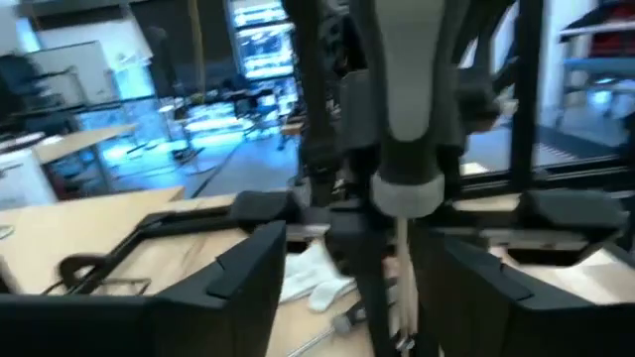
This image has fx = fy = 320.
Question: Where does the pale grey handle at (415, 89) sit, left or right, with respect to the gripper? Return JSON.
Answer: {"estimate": "right"}

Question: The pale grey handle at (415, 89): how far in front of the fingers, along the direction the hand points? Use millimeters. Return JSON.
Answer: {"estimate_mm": 24}

